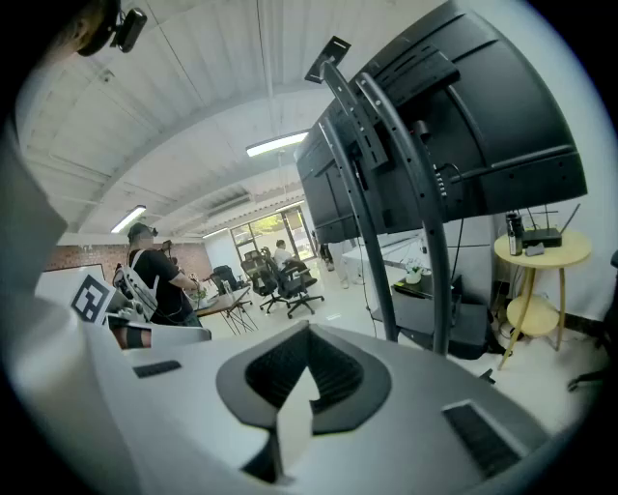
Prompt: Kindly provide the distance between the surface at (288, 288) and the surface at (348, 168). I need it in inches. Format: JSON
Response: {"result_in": 76.2}

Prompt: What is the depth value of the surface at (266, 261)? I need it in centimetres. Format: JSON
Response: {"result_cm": 245.6}

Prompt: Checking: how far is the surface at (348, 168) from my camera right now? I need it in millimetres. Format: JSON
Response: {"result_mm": 461}

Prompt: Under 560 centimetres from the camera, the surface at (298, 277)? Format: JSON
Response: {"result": true}

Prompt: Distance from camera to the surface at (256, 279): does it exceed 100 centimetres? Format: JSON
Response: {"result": true}

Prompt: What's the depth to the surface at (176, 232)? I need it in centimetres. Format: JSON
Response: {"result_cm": 382.2}

